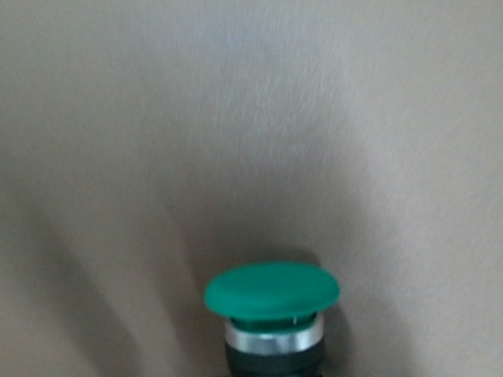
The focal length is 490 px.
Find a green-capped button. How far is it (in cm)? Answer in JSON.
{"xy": [270, 295], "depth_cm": 13.3}
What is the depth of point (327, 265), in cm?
15.9
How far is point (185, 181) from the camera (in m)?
0.150
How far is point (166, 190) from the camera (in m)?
0.150
